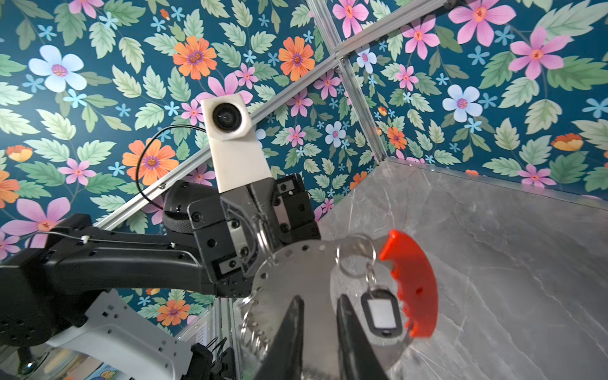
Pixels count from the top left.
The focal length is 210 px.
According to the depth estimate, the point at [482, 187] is 51.5 centimeters from the camera.
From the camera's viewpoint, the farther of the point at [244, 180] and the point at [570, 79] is the point at [570, 79].
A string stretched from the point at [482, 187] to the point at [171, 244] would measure 62.8 centimeters.
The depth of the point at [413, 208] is 57.8 centimeters.
